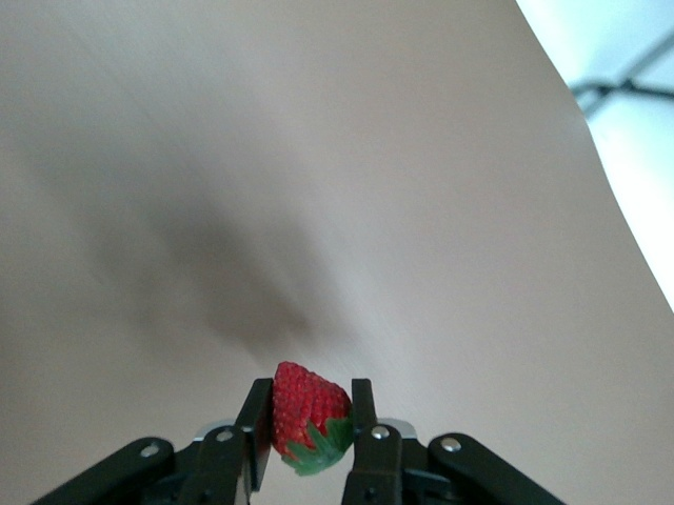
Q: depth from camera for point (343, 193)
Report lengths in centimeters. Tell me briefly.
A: Point (343, 193) sits 22.2 cm from the camera.
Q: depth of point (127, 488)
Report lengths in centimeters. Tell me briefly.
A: The depth of point (127, 488) is 9.7 cm.
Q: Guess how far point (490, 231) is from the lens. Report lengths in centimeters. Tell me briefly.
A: The camera is separated from point (490, 231) by 23.8 cm.
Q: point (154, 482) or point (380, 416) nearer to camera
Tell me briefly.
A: Between point (380, 416) and point (154, 482), the nearer to the camera turns out to be point (154, 482).
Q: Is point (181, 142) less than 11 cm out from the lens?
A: no
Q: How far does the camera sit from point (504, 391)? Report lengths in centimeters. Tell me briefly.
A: Point (504, 391) has a depth from the camera of 23.8 cm.
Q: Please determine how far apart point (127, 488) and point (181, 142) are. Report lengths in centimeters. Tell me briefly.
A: Taking depth into account, point (127, 488) and point (181, 142) are 16.2 cm apart.
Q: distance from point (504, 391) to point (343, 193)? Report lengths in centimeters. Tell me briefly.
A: Between point (504, 391) and point (343, 193), the distance is 14.9 cm.
